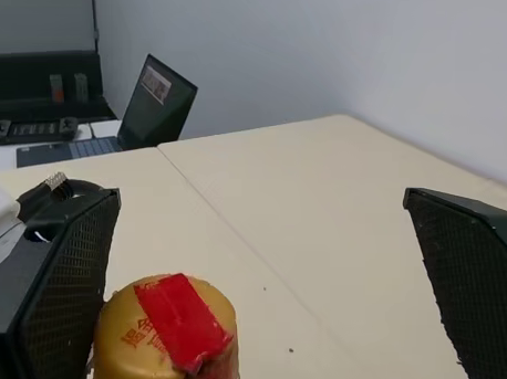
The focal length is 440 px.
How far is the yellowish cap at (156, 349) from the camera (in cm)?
8.5
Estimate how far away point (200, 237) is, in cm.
48.1
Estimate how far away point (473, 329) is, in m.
0.077
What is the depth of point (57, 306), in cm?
6.8
